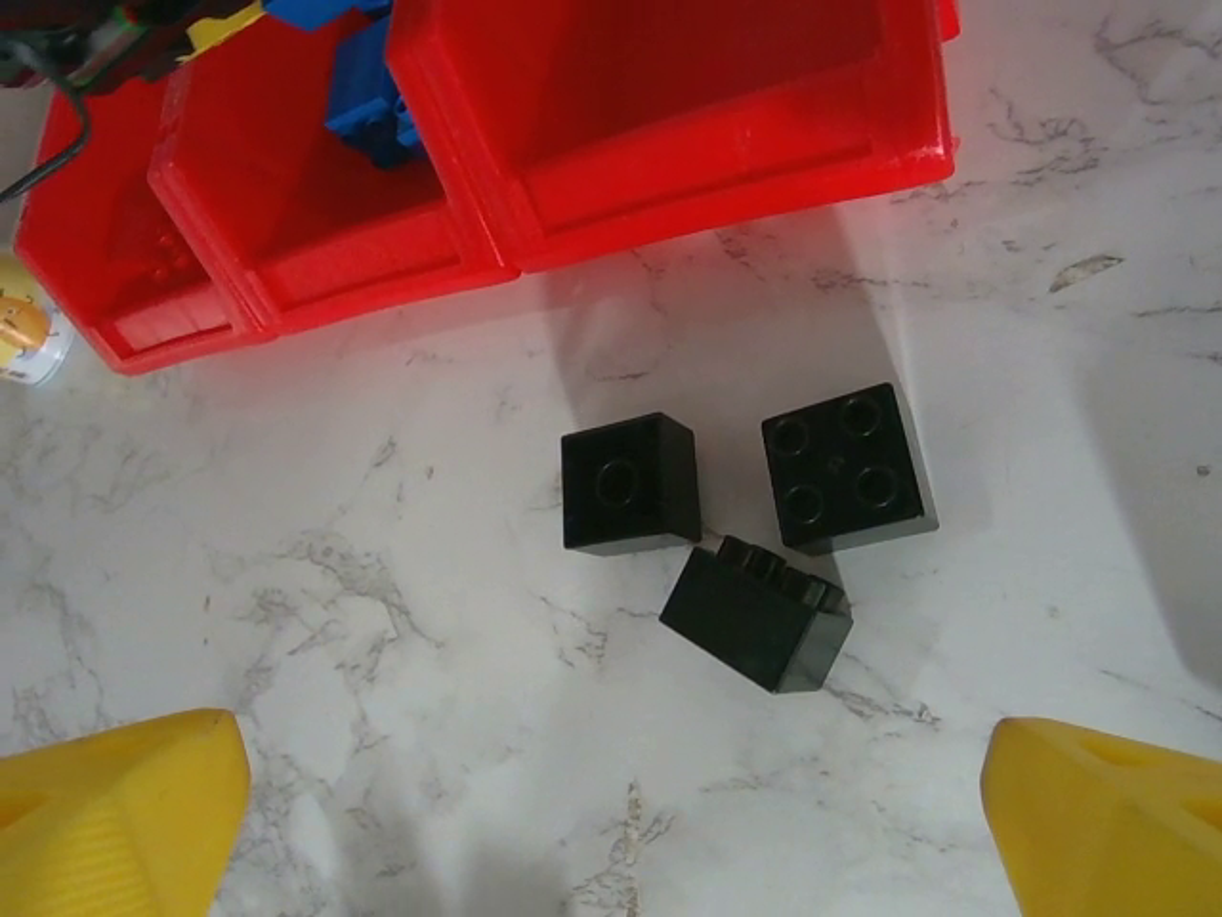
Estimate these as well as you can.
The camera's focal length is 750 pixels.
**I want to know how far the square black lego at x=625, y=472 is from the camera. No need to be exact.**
Roughly 8 inches.

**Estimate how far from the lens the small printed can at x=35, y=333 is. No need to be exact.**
The small printed can at x=35, y=333 sits about 17 inches away.

